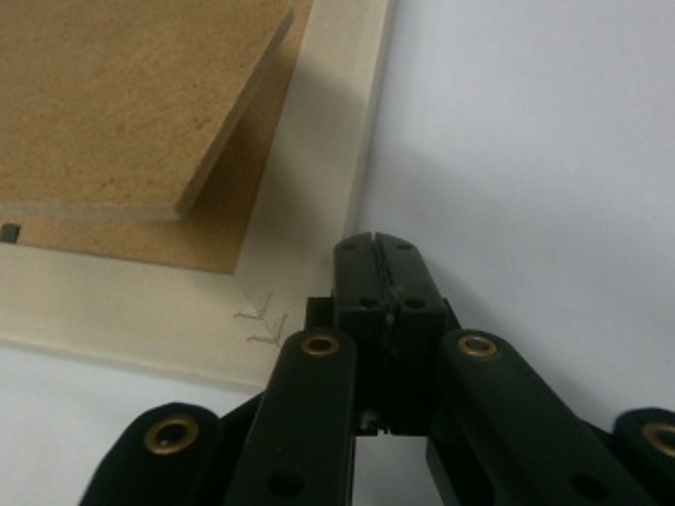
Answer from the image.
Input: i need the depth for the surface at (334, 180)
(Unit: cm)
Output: Approximately 12.3 cm.
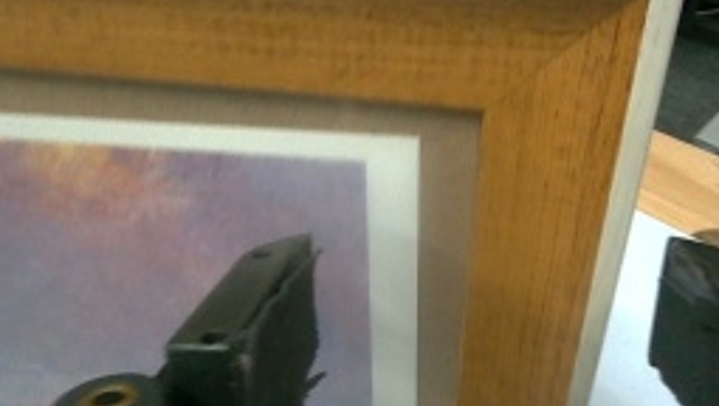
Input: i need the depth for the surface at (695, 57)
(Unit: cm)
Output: Approximately 157.7 cm.
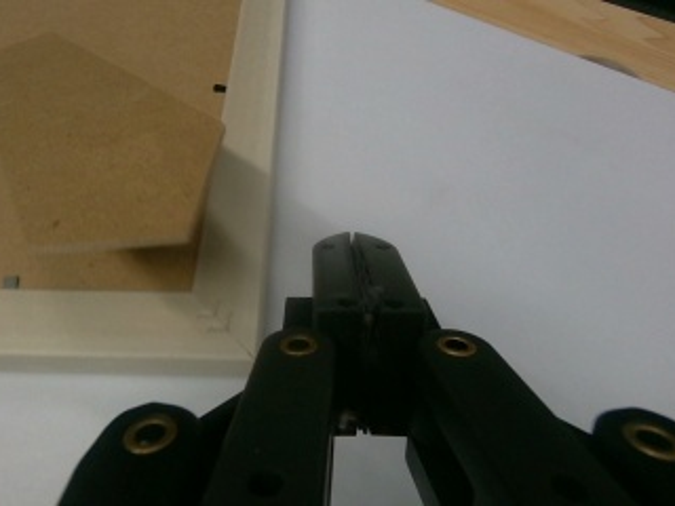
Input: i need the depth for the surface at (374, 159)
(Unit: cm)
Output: Approximately 20.7 cm.
